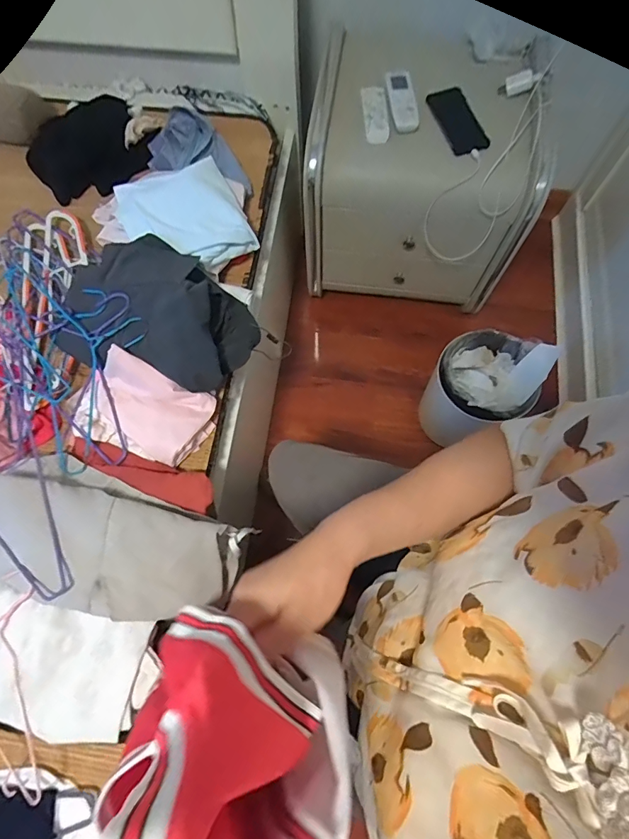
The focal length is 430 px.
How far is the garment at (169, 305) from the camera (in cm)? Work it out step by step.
Endpoints: (68, 287), (260, 339)
Real size ≈ 32.7 cm
Size in the image = √((260 - 68)² + (339 - 287)²) = 199 px
Depth = focal length × real size / size in the image = 430 × 32.7 / 199 = 70.7 cm
